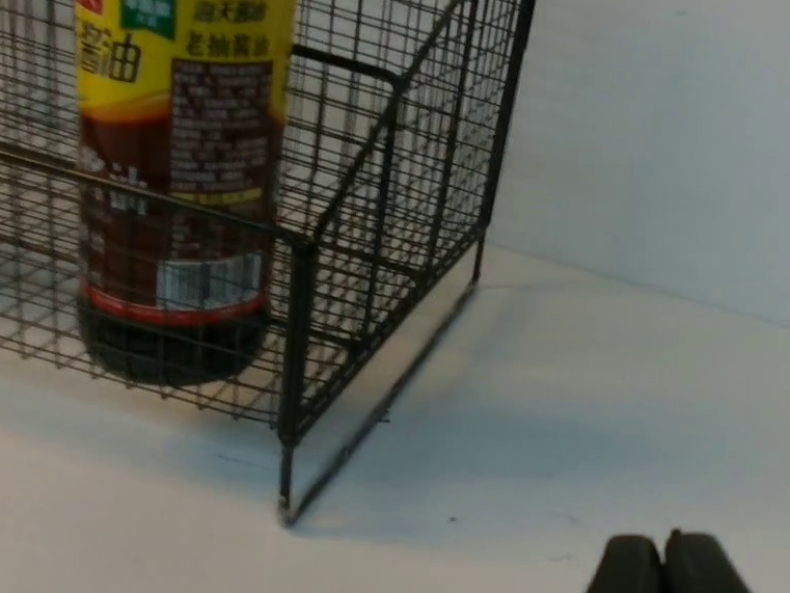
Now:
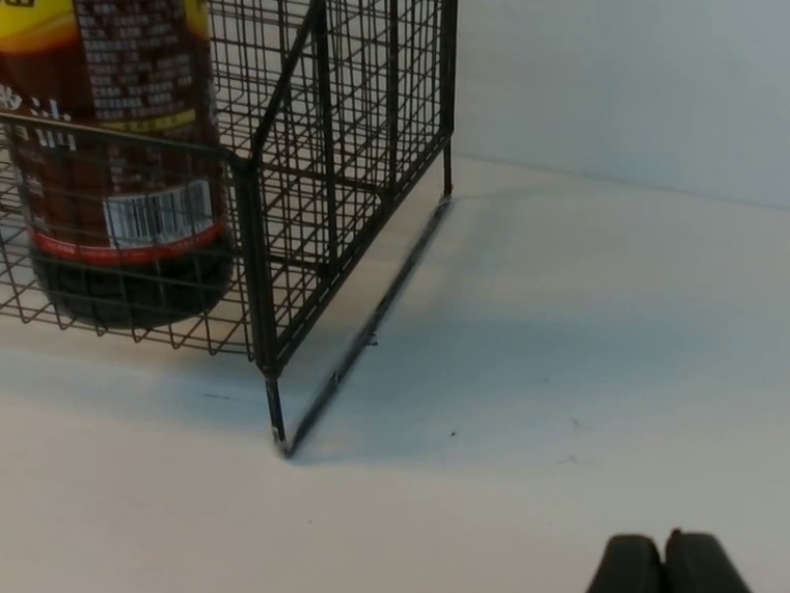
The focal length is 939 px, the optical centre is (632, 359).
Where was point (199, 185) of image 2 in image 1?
[252, 258]
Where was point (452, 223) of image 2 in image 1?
[474, 309]
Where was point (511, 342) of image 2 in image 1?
[521, 433]
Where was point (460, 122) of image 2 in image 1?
[497, 214]
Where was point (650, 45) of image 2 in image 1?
[684, 164]
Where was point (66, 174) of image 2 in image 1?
[130, 236]
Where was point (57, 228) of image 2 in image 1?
[110, 284]
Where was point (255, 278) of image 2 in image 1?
[294, 351]
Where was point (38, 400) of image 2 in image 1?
[60, 443]
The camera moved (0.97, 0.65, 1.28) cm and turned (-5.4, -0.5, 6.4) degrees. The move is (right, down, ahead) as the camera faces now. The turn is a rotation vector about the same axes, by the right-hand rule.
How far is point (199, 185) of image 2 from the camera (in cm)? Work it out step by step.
Match in image 1: (252, 258)
Lens distortion: small
Without the rotation = (252, 258) rotated by (5.4, 0.5, -6.4) degrees = (243, 211)
Parallax in x = 243 - 199 = 44 px
Pixels from centre = 243 - 632 = -389 px
Depth = (focal length * move right - pixels from centre * move ahead) / parallax = (939 * 0.97 - (-389) * 1.28) / 44 = (910.83 - (-497.92)) / 44 = 1408.75 / 44 = 32.0 cm
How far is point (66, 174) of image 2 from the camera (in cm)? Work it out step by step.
Match in image 1: (130, 236)
Lens distortion: small
Without the rotation = (130, 236) rotated by (5.4, 0.5, -6.4) degrees = (118, 203)
Parallax in x = 118 - 66 = 52 px
Pixels from centre = 118 - 632 = -514 px
Depth = (focal length * move right - pixels from centre * move ahead) / parallax = (939 * 0.97 - (-514) * 1.28) / 52 = (910.83 - (-657.92)) / 52 = 1568.75 / 52 = 30.2 cm
